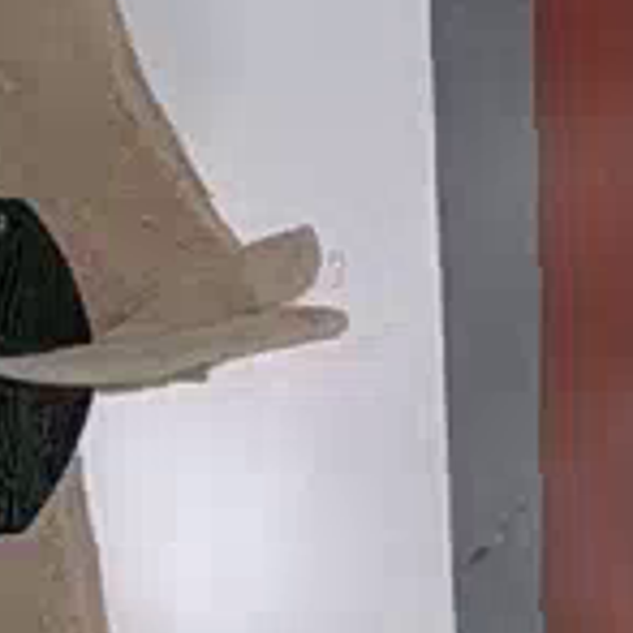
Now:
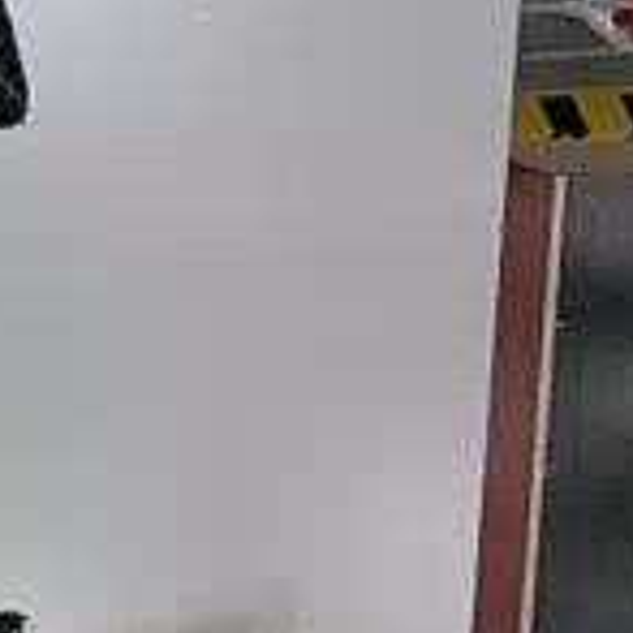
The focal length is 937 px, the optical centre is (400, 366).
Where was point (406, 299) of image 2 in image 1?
out of view
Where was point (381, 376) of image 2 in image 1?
out of view
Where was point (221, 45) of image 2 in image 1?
out of view
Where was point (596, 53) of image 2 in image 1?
out of view
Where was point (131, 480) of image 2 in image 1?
out of view
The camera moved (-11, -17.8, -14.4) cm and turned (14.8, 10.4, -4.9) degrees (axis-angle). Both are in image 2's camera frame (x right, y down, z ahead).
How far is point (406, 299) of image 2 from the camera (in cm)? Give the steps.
In image 1: out of view, so can't triangulate
Depth ≈ 48.9 cm
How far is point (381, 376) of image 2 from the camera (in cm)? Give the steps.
In image 1: out of view, so can't triangulate
Depth ≈ 47.4 cm
